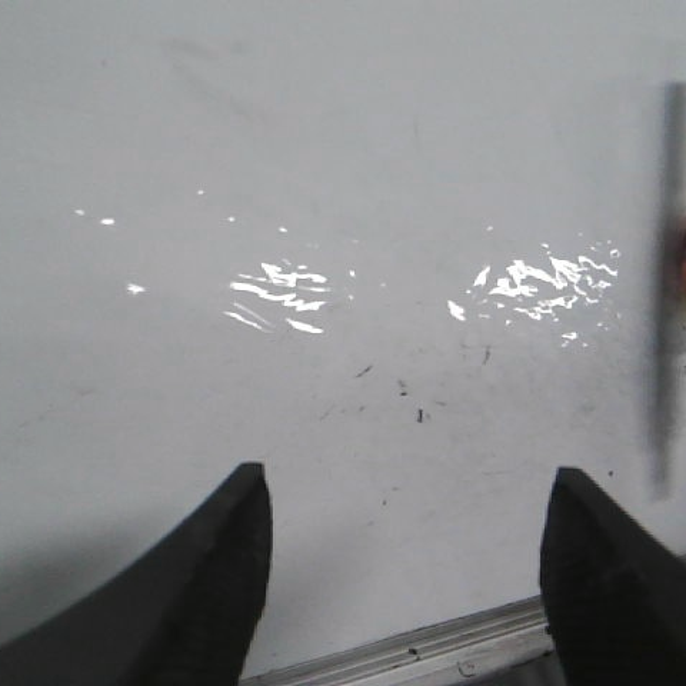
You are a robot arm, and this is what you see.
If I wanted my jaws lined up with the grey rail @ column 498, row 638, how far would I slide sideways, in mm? 27 millimetres right.
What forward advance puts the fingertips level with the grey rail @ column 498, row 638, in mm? Around 72 millimetres.
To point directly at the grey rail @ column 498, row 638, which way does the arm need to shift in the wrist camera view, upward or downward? Down.
